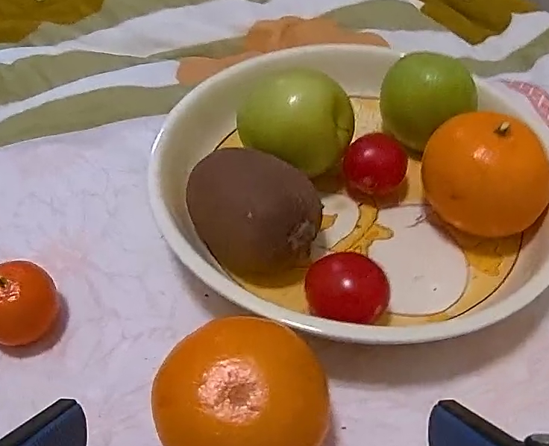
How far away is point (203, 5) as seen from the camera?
2.440 ft

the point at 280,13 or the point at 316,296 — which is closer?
the point at 316,296

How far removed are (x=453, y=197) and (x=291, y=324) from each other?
9.6cm

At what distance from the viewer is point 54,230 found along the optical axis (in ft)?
0.86

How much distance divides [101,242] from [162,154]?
5.1 centimetres

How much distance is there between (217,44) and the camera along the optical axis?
719 mm

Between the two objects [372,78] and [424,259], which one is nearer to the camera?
[424,259]

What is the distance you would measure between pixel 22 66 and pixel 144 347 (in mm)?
626

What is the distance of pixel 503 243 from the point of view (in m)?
0.25

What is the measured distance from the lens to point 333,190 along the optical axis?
27.1 cm

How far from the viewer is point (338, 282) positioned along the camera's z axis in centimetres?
20.2

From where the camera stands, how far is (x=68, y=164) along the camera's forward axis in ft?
0.98

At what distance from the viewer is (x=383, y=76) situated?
0.31m

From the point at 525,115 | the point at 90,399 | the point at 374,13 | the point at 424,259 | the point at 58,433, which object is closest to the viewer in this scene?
the point at 58,433

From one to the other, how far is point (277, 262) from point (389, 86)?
11.9 centimetres

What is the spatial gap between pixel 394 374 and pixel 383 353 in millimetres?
11

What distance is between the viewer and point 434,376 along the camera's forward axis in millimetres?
207

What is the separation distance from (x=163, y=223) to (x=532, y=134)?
0.537 feet

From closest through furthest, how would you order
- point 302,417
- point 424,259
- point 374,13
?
1. point 302,417
2. point 424,259
3. point 374,13

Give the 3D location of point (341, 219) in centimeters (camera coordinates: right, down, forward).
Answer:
(3.1, -0.2, 25.8)

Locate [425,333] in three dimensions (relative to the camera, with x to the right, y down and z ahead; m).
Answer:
(0.052, 0.037, 0.183)

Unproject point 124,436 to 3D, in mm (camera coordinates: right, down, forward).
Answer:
(-56, 79, 191)

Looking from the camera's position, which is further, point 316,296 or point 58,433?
point 316,296
